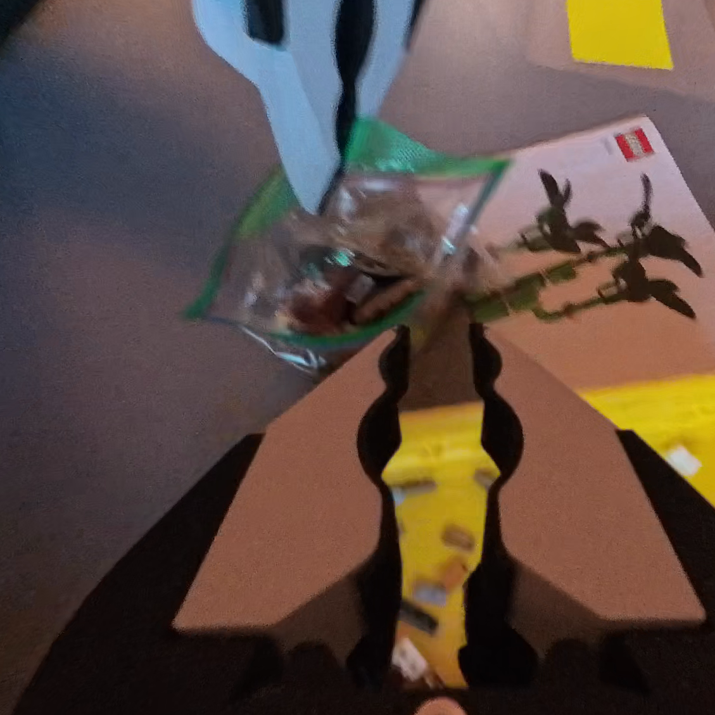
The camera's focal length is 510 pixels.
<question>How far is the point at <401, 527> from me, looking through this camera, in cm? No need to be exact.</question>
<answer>Close to 25 centimetres.</answer>
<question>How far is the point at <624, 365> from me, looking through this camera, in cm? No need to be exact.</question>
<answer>Close to 28 centimetres.</answer>
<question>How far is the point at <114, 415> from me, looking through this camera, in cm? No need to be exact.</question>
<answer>Close to 29 centimetres.</answer>
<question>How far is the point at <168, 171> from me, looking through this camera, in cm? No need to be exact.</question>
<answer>Close to 34 centimetres.</answer>
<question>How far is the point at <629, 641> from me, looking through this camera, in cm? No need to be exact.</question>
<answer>Close to 6 centimetres.</answer>
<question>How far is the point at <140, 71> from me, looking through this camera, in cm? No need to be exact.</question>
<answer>Close to 36 centimetres.</answer>
